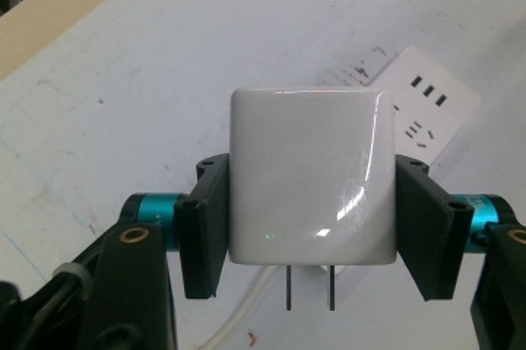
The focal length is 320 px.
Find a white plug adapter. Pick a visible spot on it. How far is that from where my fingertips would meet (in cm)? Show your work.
Where the fingertips would meet: pixel (307, 196), depth ≈ 11.4 cm
White plug adapter: pixel (311, 178), depth ≈ 9.4 cm
Forward = object depth − fingertip depth = 9.4 − 11.4 = -2.0 cm
Right of the fingertips ≈ 0.0 cm
Down from the fingertips ≈ -0.6 cm
Distance = √(forward² + right² + down²) = √((-2.0)² + 0.0² + (-0.6)²) = 2.1 cm
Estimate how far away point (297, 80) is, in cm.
32.4
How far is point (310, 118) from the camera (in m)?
0.095
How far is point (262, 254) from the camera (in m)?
0.094
